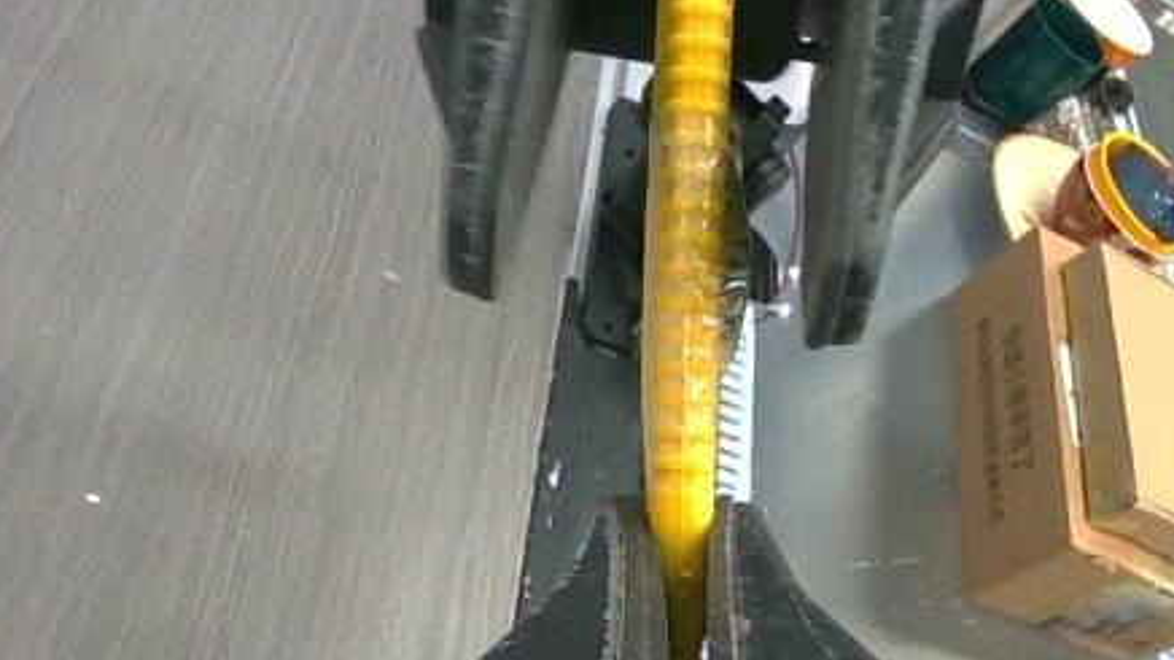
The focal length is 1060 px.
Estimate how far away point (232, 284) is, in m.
0.518
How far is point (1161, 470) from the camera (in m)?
0.608
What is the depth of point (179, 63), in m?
0.562
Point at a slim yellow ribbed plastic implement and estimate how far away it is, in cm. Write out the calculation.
Position in the image: (696, 141)
Edges: (647, 203), (728, 206)
Size in the image = sqrt((728 - 647)^2 + (206 - 203)^2) = 81 px
Real size ≈ 1.0 cm
Distance = focal length * real size / size in the image = 1060 * 1.0 / 81 = 13.1 cm
